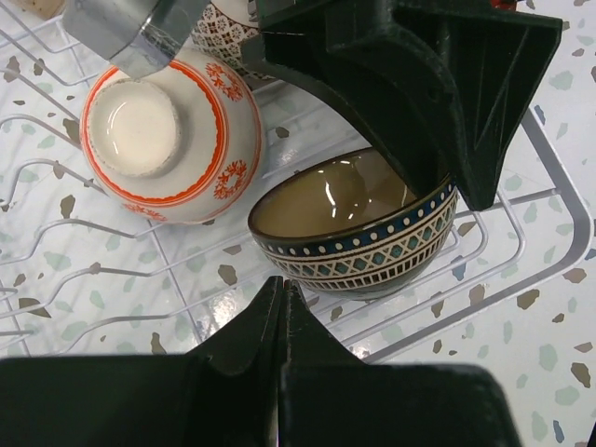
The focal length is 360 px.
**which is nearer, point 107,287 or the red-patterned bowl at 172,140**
the red-patterned bowl at 172,140

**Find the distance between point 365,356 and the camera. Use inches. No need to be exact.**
~11 inches

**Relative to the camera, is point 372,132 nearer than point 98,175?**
yes

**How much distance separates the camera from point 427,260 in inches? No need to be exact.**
~7 inches

